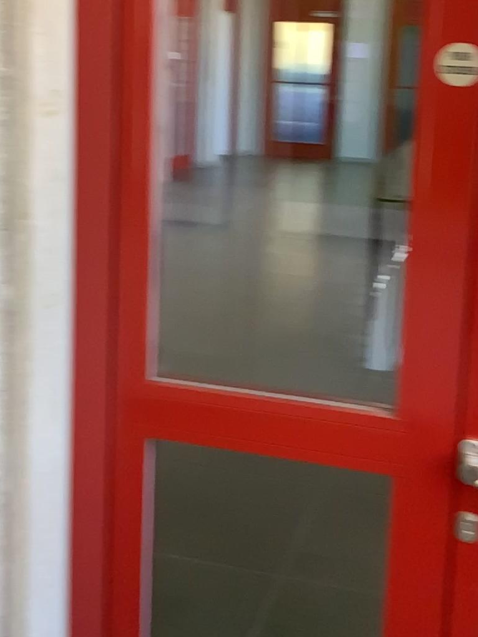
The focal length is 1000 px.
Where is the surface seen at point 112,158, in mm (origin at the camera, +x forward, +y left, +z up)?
(1533, 196, 248)

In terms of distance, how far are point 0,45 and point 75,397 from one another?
57cm

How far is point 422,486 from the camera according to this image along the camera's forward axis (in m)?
1.52

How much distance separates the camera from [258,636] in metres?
2.91

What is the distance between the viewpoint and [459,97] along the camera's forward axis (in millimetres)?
1358

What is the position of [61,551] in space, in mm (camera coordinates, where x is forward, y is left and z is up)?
(1725, 297, -386)

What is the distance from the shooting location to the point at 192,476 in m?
3.85

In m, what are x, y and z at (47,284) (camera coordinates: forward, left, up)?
(1.58, 0.30, 0.05)

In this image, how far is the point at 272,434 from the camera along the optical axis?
1584 millimetres

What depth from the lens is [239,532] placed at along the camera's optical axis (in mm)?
3465

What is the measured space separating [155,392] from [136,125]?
42cm

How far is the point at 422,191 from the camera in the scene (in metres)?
1.44

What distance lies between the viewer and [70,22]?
1.48m

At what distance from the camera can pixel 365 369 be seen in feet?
15.9
